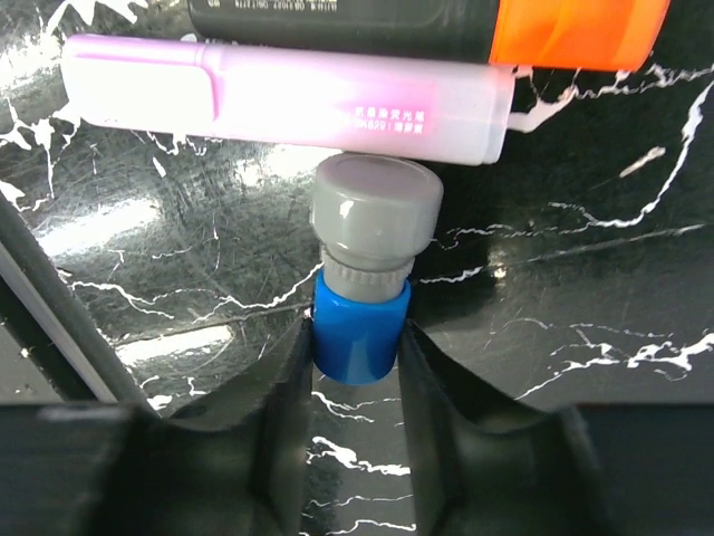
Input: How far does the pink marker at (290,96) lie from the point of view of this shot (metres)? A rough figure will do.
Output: Depth: 0.11 metres.
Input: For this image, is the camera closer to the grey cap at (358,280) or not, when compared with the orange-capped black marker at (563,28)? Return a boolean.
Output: false
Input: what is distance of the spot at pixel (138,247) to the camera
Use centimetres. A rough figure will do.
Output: Roughly 15 centimetres.
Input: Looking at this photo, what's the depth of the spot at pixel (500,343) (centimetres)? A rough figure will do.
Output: Somewhere near 15 centimetres.
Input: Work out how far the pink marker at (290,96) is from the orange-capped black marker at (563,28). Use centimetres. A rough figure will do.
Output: approx 6 centimetres
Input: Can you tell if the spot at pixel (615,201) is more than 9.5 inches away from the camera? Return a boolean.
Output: false
